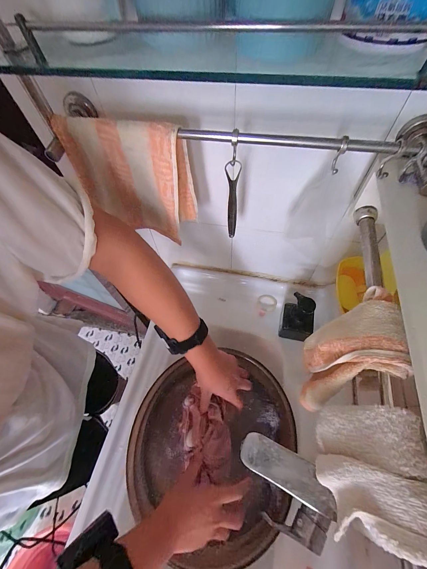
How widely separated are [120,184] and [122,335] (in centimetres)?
111.4

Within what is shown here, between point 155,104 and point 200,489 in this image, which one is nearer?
point 155,104

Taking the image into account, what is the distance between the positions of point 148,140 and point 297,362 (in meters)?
0.517

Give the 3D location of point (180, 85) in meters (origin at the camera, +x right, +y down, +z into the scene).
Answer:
(-0.042, -0.257, 0.308)

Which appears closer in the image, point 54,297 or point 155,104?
point 155,104

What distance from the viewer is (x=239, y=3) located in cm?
15.8

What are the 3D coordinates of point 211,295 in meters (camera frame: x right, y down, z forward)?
(-0.005, 0.029, 0.649)

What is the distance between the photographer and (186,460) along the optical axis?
1.494 ft

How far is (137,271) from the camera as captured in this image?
33.7cm

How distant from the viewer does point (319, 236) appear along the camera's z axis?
1.548ft

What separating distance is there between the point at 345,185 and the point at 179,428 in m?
0.530

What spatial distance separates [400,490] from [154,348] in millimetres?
457

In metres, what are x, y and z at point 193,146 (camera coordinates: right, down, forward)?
(-0.030, -0.205, 0.354)

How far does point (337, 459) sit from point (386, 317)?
15.7cm

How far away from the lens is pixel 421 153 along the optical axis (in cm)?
25.0

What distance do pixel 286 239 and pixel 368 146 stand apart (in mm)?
249

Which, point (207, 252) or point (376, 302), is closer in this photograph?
point (376, 302)

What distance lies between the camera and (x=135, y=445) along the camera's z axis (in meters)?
0.446

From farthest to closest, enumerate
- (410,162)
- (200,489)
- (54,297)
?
(54,297)
(200,489)
(410,162)

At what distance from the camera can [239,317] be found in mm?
629

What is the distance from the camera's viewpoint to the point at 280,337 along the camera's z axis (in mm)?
582

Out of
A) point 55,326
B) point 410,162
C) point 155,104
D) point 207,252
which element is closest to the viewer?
point 410,162

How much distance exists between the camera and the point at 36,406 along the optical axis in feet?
1.300
